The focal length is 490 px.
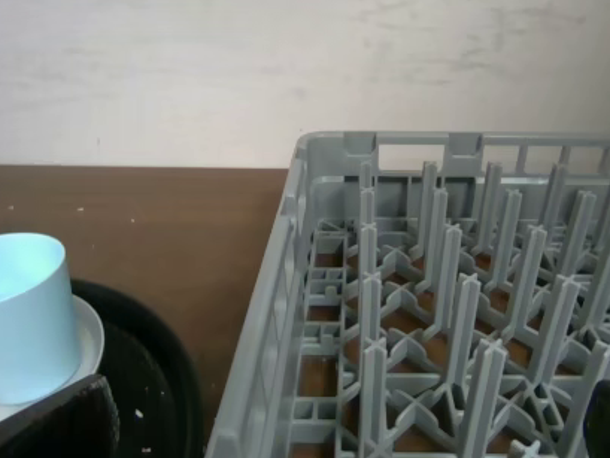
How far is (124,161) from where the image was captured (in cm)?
66.2

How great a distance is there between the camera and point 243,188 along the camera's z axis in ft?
1.944

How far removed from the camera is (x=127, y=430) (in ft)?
0.955

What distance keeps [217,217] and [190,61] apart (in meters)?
0.198

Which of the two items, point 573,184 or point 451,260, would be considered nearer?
point 451,260

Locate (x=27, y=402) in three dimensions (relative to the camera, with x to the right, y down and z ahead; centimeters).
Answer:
(-16.8, 10.5, 30.7)

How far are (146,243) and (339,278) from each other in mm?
206

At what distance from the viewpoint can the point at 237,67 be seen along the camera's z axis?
580mm

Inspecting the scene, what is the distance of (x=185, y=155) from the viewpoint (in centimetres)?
64.7

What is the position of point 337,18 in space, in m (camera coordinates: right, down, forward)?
(0.038, -0.236, 0.540)

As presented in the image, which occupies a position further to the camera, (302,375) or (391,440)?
(302,375)

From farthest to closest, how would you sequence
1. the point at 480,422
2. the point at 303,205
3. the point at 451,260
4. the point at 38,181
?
the point at 38,181, the point at 303,205, the point at 451,260, the point at 480,422

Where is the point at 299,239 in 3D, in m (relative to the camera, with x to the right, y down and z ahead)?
(-0.003, 0.007, 0.336)

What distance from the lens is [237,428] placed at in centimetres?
17.5

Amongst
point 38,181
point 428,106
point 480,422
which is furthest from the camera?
point 38,181

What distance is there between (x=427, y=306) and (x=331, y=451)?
0.142 meters

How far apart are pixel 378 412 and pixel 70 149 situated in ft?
1.914

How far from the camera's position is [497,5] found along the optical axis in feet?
1.680

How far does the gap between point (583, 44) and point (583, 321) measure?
354 millimetres

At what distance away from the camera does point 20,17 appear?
58.1 cm

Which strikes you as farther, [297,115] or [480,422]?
[297,115]

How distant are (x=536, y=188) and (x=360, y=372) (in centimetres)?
26.2

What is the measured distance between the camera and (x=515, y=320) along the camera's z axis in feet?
1.091
